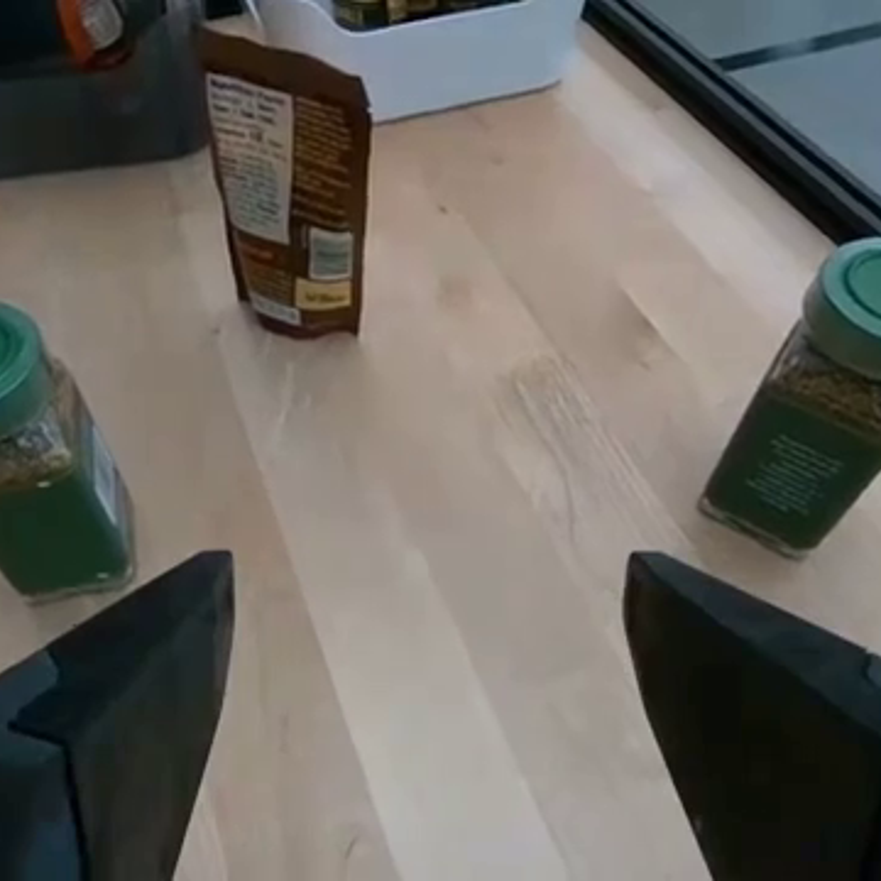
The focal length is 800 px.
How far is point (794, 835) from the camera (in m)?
0.072
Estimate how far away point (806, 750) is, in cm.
7.0
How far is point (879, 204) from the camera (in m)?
0.372
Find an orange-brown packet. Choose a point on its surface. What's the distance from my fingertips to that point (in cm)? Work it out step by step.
Where the fingertips would meet: pixel (430, 581), depth ≈ 10.9 cm
Orange-brown packet: pixel (287, 106), depth ≈ 29.7 cm
Ahead = object depth - fingertip depth = 29.7 - 10.9 = 18.8 cm
Right of the fingertips ≈ -3.5 cm
Down from the fingertips ≈ -14.6 cm
Total distance = √(ahead² + right² + down²) = √(18.8² + (-3.5)² + (-14.6)²) = 24.1 cm
